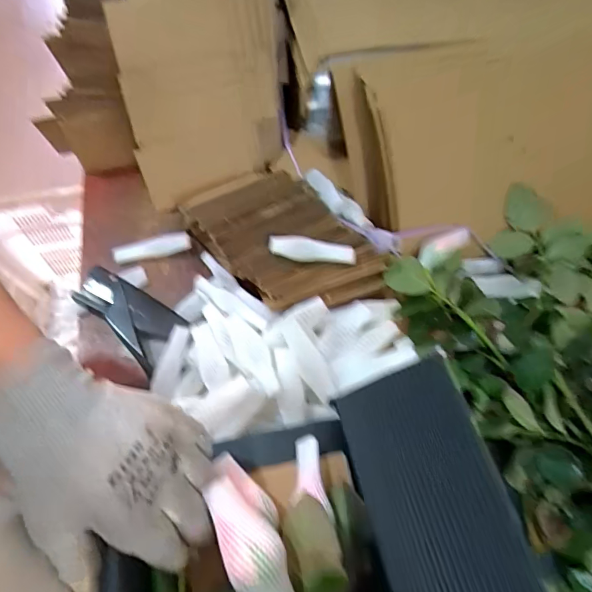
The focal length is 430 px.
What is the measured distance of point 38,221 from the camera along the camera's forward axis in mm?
1223

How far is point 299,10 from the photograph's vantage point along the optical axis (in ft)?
2.30

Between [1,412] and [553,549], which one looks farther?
[553,549]

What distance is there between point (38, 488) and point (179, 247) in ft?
1.16

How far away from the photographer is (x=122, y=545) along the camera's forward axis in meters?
0.23

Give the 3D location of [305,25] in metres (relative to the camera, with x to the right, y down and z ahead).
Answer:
(0.017, -0.487, 0.767)

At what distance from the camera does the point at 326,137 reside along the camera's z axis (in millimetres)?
595

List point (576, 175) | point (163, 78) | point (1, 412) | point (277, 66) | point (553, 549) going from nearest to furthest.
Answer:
point (1, 412)
point (553, 549)
point (163, 78)
point (277, 66)
point (576, 175)

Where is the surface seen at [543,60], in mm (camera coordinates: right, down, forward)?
(557, -531, 961)

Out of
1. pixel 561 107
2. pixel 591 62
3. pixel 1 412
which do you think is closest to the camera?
pixel 1 412

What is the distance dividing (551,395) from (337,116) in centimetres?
40.7

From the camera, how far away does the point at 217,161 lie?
23.72 inches

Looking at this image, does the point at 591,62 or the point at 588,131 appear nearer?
the point at 591,62

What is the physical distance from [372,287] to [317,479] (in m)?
0.22

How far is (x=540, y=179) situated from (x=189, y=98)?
3.611ft

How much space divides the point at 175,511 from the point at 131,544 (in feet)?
0.10

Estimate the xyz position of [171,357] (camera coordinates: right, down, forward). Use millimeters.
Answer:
(-141, 70, 481)

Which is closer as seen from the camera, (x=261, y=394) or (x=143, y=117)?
(x=261, y=394)

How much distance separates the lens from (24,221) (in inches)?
47.90

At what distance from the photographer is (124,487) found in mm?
222

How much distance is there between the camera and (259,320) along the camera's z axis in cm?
44.2

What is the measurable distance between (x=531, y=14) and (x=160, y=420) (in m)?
1.03

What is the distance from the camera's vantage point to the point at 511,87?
1042 millimetres
